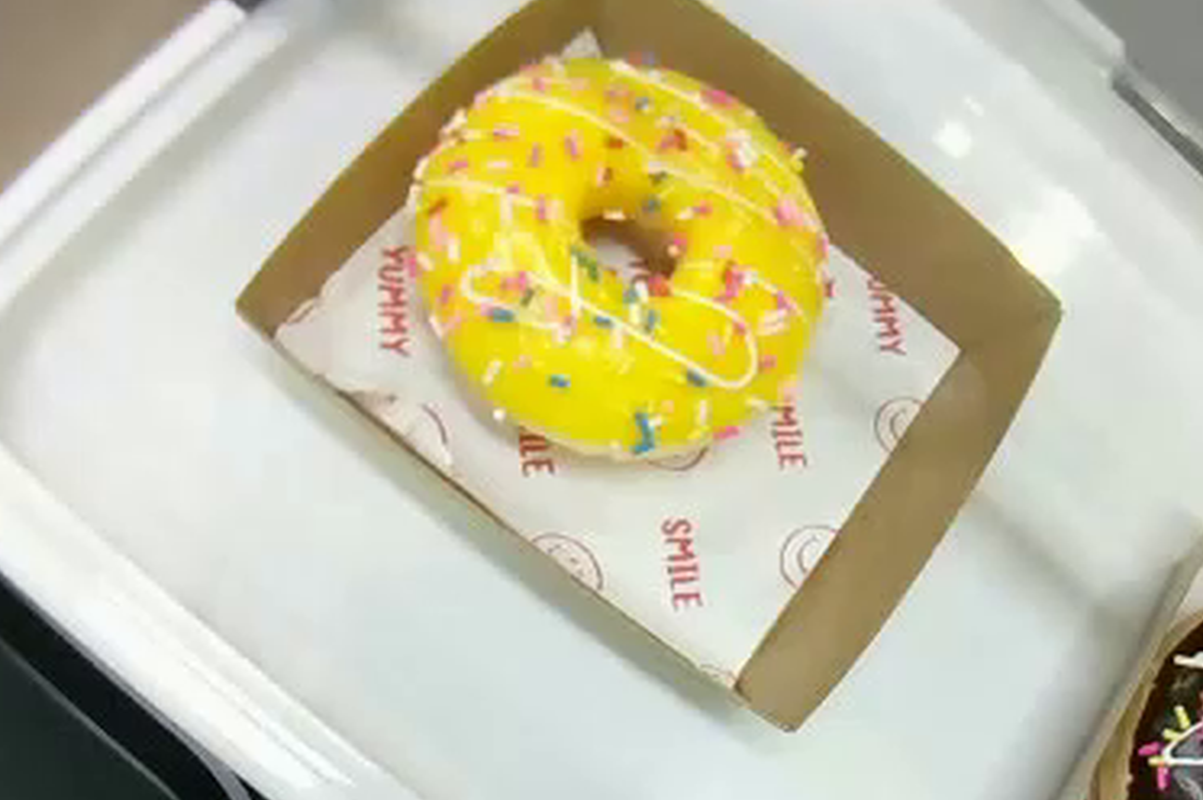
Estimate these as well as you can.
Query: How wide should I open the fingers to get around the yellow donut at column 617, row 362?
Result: About 8.8 centimetres.
